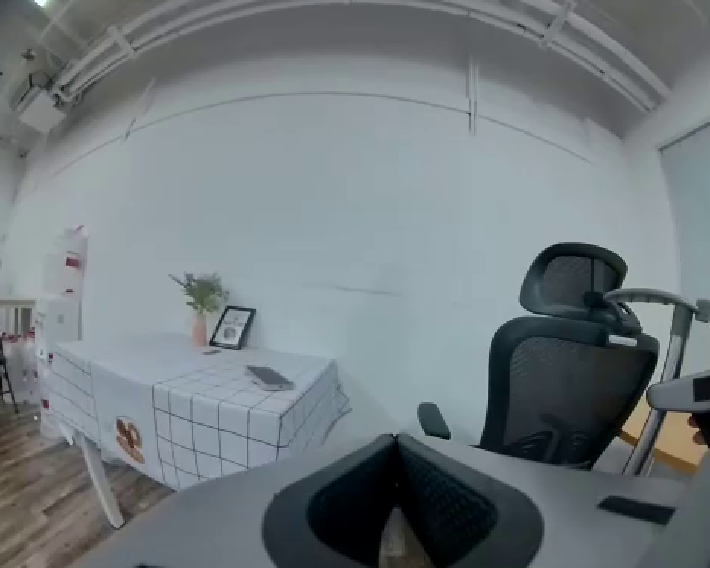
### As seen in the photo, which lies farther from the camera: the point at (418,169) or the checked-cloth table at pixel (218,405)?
The point at (418,169).

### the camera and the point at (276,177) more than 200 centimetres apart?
No.

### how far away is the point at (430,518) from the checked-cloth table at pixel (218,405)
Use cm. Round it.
Roughly 46 centimetres.

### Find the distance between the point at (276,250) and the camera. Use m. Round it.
Roughly 1.04 metres.

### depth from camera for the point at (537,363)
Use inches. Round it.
Roughly 13 inches.

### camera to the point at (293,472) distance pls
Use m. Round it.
Roughly 0.06 metres.

